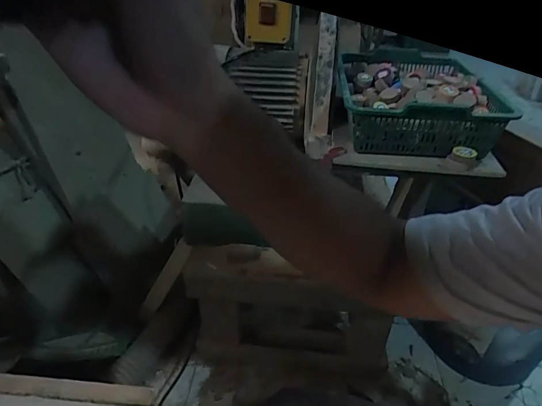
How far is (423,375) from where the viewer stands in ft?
3.091

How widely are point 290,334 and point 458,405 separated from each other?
412mm

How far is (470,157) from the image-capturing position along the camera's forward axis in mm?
533

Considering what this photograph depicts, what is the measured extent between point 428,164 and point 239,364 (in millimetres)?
640

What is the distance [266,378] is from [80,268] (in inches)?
20.86

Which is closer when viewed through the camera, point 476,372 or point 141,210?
point 476,372

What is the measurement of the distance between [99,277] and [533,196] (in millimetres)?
966

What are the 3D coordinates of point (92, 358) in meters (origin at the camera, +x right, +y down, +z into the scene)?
(-0.398, 0.347, 0.857)

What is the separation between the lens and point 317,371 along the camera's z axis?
888mm

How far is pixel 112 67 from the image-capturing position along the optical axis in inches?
7.38

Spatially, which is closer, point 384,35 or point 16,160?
point 16,160

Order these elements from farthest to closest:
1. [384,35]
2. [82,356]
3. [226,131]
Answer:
[384,35] > [82,356] > [226,131]

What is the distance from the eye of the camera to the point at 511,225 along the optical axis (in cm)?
27.7

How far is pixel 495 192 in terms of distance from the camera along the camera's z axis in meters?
0.784

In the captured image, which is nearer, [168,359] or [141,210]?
[168,359]

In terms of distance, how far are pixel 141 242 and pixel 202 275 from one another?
15.22 inches

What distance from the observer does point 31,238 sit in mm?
891

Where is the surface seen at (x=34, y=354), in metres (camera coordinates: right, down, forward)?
(-0.526, 0.337, 0.856)

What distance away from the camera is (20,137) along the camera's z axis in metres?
0.892

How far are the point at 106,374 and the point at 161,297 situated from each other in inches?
8.04

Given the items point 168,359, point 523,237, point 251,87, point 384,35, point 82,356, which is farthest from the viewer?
point 384,35

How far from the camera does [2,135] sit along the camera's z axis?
88.6 centimetres

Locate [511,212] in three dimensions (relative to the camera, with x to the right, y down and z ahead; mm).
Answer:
(178, 7, 286)
